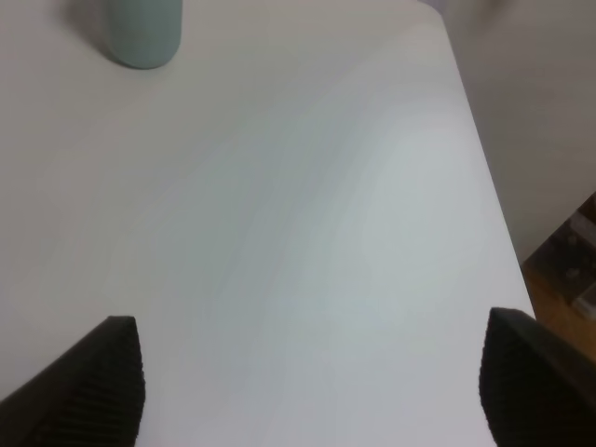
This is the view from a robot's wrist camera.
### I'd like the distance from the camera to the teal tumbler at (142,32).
0.512 metres, roughly.

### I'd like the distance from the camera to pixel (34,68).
0.526 metres, roughly.

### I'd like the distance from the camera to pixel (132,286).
0.402 metres, roughly.

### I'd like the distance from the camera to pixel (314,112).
0.568 metres, roughly.

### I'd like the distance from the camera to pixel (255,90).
0.568 metres, roughly.

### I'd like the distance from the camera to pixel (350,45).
0.657 metres, roughly.

